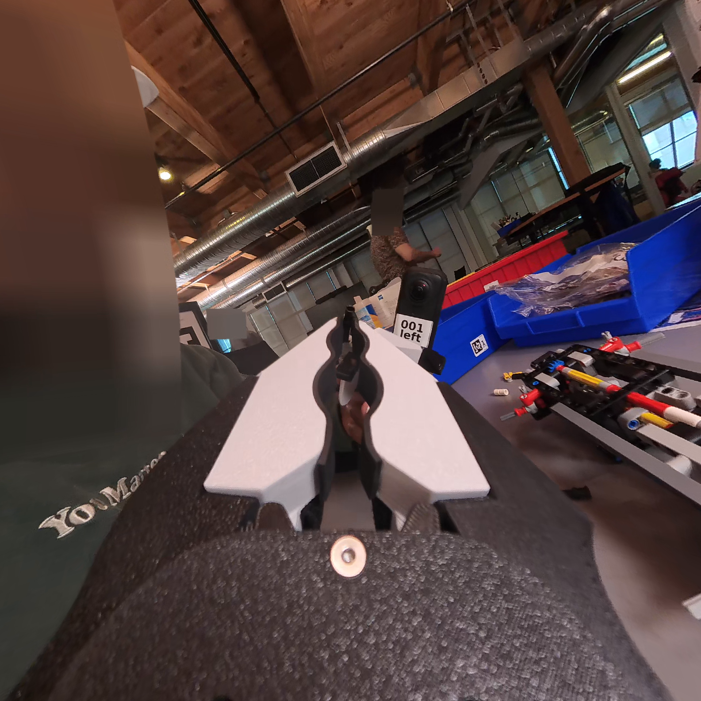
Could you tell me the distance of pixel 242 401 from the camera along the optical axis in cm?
8.6

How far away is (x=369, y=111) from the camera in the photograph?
12.502 feet

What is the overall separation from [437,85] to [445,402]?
15.956ft

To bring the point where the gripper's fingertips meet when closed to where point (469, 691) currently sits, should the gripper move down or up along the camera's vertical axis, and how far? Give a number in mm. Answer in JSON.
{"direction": "down", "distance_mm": 58}

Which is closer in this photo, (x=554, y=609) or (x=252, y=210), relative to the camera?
(x=554, y=609)

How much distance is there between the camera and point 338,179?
11.863 feet

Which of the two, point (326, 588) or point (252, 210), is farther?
point (252, 210)

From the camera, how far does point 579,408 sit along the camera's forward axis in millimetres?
199

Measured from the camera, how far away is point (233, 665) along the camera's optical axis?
3.9cm

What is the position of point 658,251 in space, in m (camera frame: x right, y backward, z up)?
(0.370, -0.354, 0.119)

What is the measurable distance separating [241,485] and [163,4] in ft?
11.01

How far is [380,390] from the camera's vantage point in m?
0.09

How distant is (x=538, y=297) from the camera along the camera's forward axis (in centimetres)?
47.2

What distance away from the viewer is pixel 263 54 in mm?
2638

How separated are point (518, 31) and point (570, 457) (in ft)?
16.79

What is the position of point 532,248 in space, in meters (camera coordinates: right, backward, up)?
(0.484, -0.783, 0.273)

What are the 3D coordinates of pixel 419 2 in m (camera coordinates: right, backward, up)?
(0.669, -2.859, 3.384)

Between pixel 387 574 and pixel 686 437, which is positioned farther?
pixel 686 437

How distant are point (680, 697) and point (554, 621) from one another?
0.428 feet

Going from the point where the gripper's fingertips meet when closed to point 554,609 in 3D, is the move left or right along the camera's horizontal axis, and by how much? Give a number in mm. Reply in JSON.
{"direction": "right", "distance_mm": 30}

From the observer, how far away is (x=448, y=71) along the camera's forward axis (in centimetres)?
359.6

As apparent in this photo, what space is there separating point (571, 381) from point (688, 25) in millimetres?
5615

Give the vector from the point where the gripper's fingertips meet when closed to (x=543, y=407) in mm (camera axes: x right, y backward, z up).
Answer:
(162, -95, -63)

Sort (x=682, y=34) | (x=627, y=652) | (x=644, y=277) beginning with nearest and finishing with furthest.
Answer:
1. (x=627, y=652)
2. (x=644, y=277)
3. (x=682, y=34)

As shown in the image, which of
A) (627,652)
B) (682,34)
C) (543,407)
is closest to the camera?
(627,652)

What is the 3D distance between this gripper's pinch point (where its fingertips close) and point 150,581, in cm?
12.2

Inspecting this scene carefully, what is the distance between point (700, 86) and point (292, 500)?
5617mm
